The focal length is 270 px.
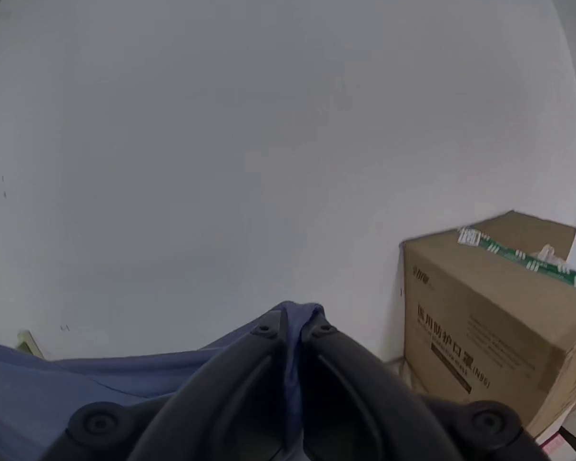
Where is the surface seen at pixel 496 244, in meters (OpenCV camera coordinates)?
(0.605, 0.057, 0.638)

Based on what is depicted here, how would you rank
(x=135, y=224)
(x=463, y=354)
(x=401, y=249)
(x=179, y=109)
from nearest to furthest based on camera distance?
(x=463, y=354) < (x=179, y=109) < (x=135, y=224) < (x=401, y=249)

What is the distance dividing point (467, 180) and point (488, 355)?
59.2 centimetres

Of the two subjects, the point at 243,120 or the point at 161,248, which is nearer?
the point at 243,120

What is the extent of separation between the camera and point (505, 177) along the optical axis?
0.812 metres

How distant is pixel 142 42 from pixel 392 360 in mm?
1380

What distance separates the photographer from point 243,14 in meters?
0.581

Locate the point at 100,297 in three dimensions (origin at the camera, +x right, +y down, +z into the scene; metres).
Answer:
(-0.624, 0.237, 0.754)

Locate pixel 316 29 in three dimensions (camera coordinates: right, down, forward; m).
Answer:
(0.080, -0.559, 0.615)

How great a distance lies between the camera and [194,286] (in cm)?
77.7

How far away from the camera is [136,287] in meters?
0.758

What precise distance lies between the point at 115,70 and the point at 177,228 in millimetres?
503

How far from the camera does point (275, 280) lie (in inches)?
31.47

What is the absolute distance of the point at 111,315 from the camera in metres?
0.775

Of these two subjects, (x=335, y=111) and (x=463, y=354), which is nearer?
(x=463, y=354)

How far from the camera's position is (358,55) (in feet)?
2.118

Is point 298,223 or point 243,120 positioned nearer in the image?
point 243,120

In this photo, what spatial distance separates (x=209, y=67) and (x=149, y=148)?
0.276m

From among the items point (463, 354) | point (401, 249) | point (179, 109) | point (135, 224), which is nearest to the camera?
point (463, 354)

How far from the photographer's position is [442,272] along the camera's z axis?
0.618m

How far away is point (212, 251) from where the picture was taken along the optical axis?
755 mm

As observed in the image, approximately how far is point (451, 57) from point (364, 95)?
1.245 ft

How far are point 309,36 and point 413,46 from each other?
0.336m
